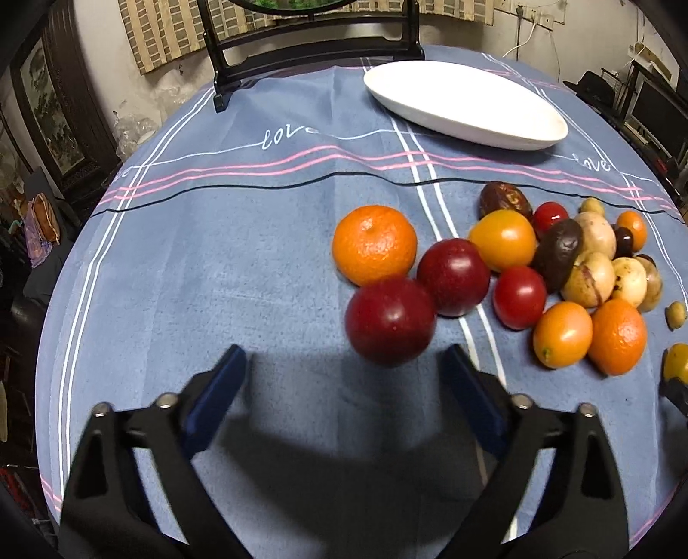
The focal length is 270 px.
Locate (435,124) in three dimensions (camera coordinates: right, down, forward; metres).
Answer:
(0.080, -0.129, 0.194)

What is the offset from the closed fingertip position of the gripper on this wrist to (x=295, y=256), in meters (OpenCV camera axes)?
(-0.029, -0.044, 0.028)

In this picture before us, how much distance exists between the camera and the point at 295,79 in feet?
1.08

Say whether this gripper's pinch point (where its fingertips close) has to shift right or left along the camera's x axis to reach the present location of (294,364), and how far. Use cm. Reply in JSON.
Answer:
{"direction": "left", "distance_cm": 2.4}

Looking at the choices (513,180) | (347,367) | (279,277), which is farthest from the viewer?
(513,180)

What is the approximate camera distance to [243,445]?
10.2cm

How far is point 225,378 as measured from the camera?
3.52 inches

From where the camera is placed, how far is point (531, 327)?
120 millimetres

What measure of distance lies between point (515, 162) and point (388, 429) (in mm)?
245

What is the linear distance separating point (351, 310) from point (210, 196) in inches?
6.46

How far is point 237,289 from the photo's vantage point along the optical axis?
5.82 inches

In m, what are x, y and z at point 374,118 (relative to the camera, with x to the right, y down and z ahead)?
(0.032, -0.157, 0.235)

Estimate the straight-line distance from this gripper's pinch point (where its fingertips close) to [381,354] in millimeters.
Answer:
33

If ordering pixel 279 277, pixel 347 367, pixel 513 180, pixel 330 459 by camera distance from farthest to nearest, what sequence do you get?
pixel 513 180 → pixel 279 277 → pixel 347 367 → pixel 330 459

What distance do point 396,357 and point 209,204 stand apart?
181mm

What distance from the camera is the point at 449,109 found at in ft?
0.81

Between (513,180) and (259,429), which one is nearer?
(259,429)

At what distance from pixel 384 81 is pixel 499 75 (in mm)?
273

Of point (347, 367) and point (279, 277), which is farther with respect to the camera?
point (279, 277)

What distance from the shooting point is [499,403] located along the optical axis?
6.5 centimetres

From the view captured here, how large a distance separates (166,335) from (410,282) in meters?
0.15

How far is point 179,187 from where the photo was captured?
0.683 ft

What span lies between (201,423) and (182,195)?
0.677ft

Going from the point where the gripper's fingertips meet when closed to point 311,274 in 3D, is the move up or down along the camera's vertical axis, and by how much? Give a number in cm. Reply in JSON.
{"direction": "up", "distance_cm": 3.4}

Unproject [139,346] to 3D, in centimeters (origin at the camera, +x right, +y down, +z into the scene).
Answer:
(-13.8, 5.0, 13.4)

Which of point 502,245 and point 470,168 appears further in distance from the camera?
point 470,168

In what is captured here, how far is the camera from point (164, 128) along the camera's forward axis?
11.82 inches
